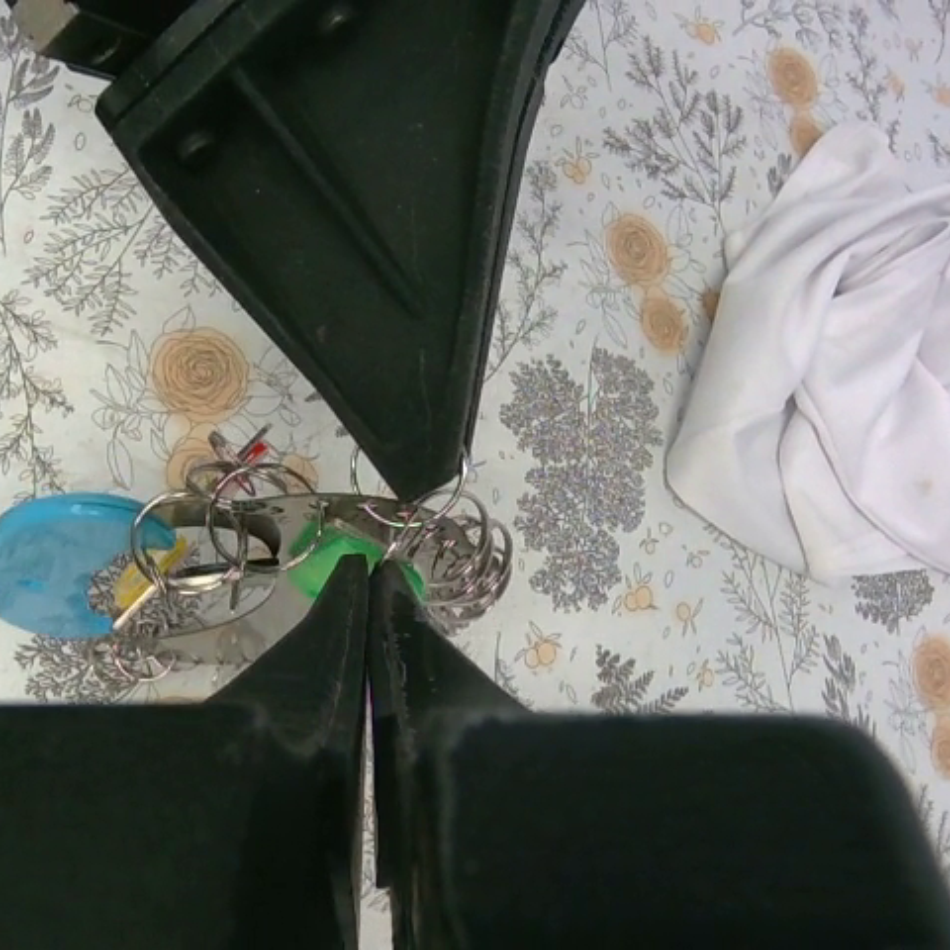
- With x growing to the right, is centre_x minus the red key at (254, 450)'s x less than zero?
- no
- Which half of the photo should I crop off to remove the part of the white cloth at (863, 398), left or right?
- right
- Because of the red key at (254, 450), which side of the frame is the safe lane, right or left?
- right
- A crop window starts centred on the image; to move it farther from the white cloth at (863, 398), should it slide right or left?
- left
